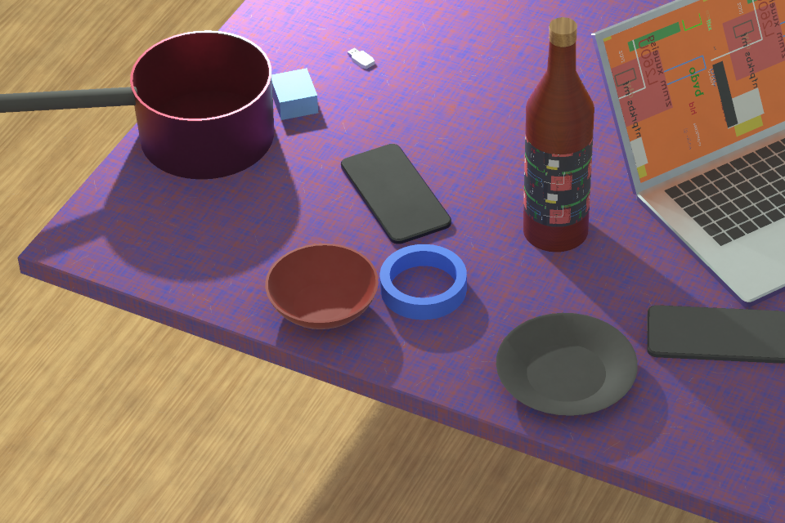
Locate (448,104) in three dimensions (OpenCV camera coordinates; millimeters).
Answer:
(70, -196, 2806)

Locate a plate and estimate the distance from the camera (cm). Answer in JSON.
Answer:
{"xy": [567, 364], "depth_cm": 247.7}

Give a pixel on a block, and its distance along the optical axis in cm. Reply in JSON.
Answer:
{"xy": [294, 94], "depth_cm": 278.2}

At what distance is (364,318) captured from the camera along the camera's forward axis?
2540 millimetres

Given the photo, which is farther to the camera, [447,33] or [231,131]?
[447,33]

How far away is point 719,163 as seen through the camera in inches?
106.18

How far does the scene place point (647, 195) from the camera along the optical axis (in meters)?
2.658

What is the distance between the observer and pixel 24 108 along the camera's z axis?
2651 millimetres

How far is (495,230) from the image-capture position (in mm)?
2639

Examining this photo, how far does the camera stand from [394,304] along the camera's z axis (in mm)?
2537

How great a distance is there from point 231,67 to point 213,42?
0.041 meters

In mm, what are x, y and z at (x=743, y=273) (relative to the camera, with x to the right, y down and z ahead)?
(398, 13, 2561)

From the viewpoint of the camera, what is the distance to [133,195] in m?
2.697

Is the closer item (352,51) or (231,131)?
(231,131)

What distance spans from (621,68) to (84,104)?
24.94 inches

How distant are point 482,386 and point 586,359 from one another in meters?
0.121

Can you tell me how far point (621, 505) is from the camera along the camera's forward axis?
3.323 meters

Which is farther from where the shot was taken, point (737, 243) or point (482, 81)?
point (482, 81)

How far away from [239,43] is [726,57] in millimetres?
590
